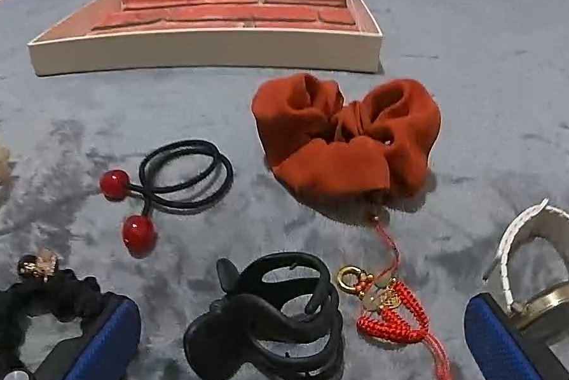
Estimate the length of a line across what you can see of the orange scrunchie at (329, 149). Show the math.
True size: about 9.0 cm
Opposite edges: (258, 134), (433, 143)
Apparent size = sqrt((433 - 258)^2 + (143 - 134)^2) = 175 px
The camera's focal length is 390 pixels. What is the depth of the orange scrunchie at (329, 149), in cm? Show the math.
Distance from the camera = focal length * true size / apparent size = 390 * 9.0 / 175 = 20.1 cm
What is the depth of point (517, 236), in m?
0.178
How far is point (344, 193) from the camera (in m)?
0.183
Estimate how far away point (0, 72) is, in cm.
33.1
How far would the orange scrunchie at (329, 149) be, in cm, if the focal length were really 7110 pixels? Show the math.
Distance from the camera = focal length * true size / apparent size = 7110 * 9.0 / 175 = 365.7 cm
